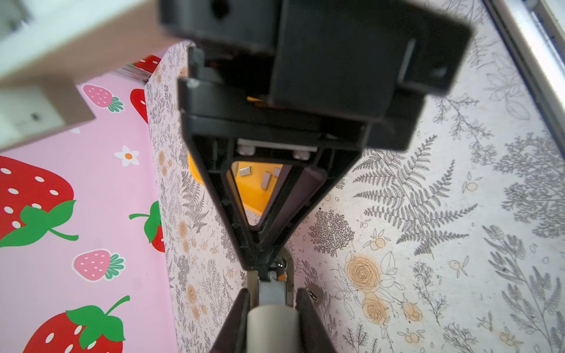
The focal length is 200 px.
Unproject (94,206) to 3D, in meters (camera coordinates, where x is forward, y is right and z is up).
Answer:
(0.505, -0.462, -0.050)

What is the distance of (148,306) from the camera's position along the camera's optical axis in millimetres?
527

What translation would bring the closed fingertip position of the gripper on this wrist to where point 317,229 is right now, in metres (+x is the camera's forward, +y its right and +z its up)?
(0.189, 0.063, -0.008)

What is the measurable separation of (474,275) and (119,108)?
859mm

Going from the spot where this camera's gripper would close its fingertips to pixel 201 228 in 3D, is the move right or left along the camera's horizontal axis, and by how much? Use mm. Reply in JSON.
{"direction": "left", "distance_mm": 167}

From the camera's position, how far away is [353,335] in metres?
0.253

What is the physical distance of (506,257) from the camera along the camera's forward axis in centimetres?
17.6

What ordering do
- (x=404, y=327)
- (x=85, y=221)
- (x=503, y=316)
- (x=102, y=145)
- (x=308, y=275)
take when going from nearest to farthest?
(x=503, y=316) < (x=404, y=327) < (x=308, y=275) < (x=85, y=221) < (x=102, y=145)

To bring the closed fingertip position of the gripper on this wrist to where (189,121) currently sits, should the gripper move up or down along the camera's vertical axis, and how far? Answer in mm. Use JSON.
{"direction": "up", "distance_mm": 67}

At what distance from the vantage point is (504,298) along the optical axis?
176 millimetres

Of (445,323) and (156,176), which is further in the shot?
(156,176)

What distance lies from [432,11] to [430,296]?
10.16 inches

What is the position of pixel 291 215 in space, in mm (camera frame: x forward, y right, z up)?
(92, 8, -13)

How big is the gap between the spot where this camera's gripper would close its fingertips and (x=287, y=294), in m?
0.012

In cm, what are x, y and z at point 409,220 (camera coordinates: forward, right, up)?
(21.9, 15.0, -3.7)

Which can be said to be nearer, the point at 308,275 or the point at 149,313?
the point at 308,275

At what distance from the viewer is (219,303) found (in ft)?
1.361

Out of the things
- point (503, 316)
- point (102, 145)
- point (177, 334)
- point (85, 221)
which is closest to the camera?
point (503, 316)

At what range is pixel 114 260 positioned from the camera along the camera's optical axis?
1.650 ft

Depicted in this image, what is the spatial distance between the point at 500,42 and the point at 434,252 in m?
0.192

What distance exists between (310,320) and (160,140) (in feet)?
2.115

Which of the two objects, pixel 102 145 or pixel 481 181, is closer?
pixel 481 181

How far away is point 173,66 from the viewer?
1.772 feet

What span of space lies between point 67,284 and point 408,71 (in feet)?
2.173

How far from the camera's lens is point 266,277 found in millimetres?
90

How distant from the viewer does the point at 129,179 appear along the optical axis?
0.582m

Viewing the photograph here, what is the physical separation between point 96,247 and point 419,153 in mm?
678
